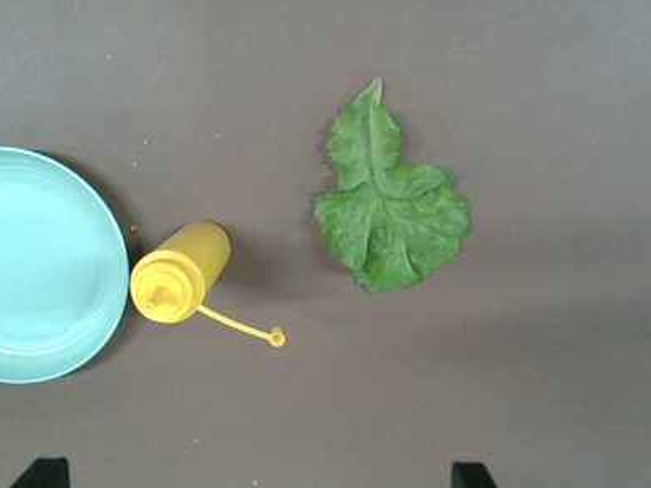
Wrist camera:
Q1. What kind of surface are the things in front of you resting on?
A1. A plain greyish-brown flat surface

Q2. depth check: the yellow squeeze bottle seen at (178, 277) vs the ruffled green lettuce leaf seen at (385, 195), which is farther
A2. The ruffled green lettuce leaf

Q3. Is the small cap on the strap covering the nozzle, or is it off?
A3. The cap is off the nozzle and hanging out to the side on its strap.

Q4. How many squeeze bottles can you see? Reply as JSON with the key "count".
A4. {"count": 1}

Q5. How far is the mint-green plate seen at (5, 262) from where the picture was taken? No need to be exact.
A5. 54 cm

Q6. How far is the surface at (89, 158) from me, looking through this camera? No need to be exact.
A6. 53 cm

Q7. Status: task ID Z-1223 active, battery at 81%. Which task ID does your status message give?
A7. Task ID Z-1223

